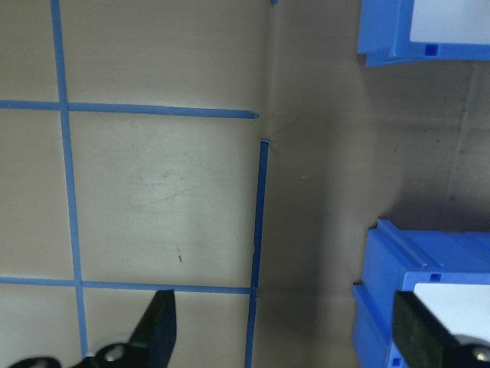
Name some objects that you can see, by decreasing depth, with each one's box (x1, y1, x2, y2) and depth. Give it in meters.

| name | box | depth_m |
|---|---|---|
| blue plastic bin | [353, 220, 490, 368] | 0.371 |
| blue plastic bin | [358, 0, 490, 67] | 0.317 |

